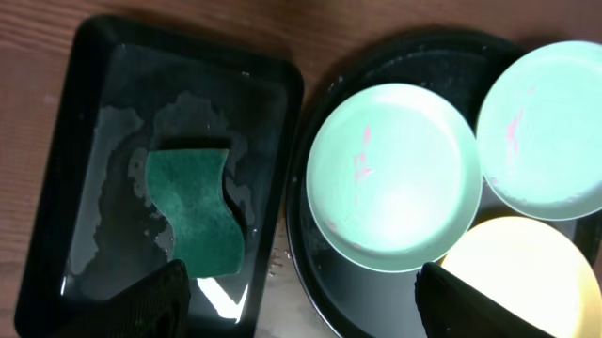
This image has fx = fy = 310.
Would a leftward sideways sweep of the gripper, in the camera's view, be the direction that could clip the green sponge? Yes.
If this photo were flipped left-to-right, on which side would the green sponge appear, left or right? Right.
